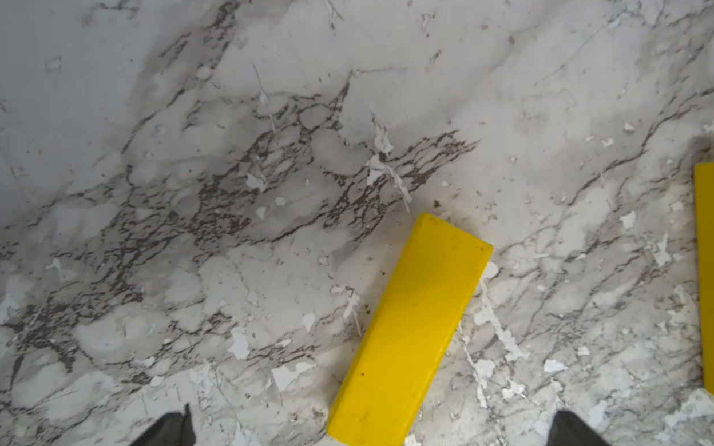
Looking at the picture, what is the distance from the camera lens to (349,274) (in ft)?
0.543

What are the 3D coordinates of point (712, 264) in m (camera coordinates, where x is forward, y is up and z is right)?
(0.155, -0.015, 0.144)

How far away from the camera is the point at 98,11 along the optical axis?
0.158 m

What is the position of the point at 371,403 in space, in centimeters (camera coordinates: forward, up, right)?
(15.2, -6.5, 0.6)

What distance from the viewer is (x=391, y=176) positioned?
16.2 centimetres

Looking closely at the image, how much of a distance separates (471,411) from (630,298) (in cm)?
8.2

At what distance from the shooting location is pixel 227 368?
16.9cm

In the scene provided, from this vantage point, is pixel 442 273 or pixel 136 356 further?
pixel 136 356

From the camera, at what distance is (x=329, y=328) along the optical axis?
0.167 meters

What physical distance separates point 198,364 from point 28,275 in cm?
8.1

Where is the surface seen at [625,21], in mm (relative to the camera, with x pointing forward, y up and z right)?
(156, 78, 111)

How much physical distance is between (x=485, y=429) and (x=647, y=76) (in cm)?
15.6

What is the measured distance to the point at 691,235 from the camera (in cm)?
16.2

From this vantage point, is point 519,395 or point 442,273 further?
point 519,395

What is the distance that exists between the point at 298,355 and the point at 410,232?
69mm

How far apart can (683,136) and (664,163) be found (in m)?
0.013

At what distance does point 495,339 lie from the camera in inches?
6.56

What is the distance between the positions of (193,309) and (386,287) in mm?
83

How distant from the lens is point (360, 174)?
0.531ft

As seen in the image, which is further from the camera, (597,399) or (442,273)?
(597,399)

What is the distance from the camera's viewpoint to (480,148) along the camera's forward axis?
161 millimetres
